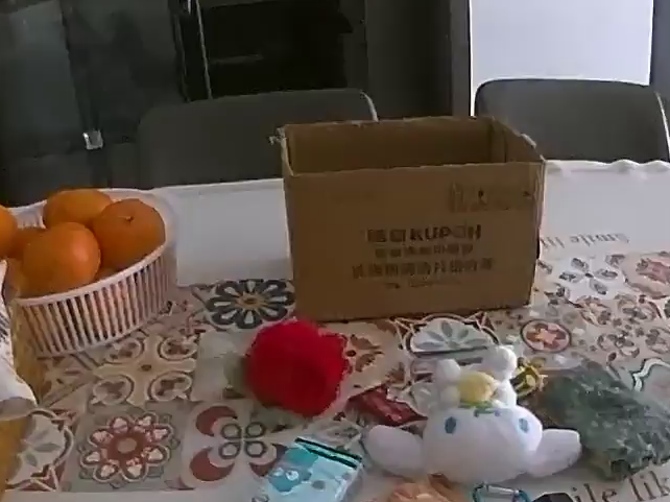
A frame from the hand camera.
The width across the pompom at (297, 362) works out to 7.5 centimetres.
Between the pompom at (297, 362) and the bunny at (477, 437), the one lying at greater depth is the pompom.
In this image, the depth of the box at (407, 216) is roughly 53.8 centimetres.
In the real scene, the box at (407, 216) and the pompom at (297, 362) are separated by 16.9 centimetres, point to point.
